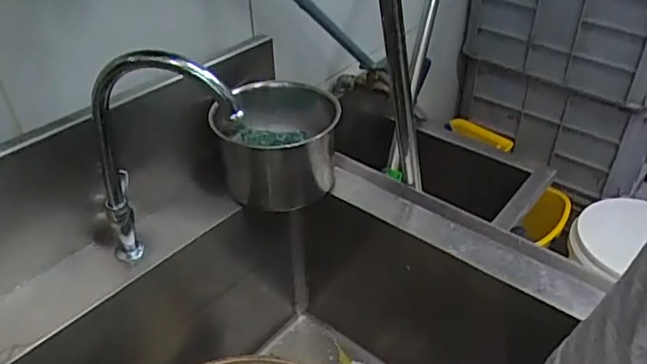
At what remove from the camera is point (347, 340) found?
96.3cm

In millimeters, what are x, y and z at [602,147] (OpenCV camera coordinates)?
(689, -85, 1415)

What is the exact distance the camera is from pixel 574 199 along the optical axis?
1475 mm

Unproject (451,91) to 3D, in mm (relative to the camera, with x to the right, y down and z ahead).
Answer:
(355, -250, 1590)

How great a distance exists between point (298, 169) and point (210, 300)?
9.67 inches

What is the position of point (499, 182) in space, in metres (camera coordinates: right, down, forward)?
(0.373, 0.001, 1.214)

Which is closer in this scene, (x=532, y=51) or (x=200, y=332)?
(x=200, y=332)

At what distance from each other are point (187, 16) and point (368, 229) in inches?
16.87

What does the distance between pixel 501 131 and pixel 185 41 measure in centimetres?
95.7

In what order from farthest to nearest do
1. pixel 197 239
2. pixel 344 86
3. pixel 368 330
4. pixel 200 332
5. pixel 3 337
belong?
pixel 344 86
pixel 368 330
pixel 200 332
pixel 197 239
pixel 3 337

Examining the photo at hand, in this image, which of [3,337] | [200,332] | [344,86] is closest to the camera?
[3,337]

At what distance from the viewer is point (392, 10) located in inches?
27.83

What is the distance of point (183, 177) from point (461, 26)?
98.5cm

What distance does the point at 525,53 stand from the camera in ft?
4.636

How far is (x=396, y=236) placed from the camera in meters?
0.771

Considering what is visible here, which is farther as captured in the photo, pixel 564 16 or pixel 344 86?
pixel 564 16

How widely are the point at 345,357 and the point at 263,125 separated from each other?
40.7 cm

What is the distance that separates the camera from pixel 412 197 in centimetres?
79.3

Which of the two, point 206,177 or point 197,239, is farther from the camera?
point 206,177

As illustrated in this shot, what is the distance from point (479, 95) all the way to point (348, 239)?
88.4 cm

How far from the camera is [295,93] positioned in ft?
2.703

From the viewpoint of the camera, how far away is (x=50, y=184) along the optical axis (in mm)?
680

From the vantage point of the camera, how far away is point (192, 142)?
81.6 cm
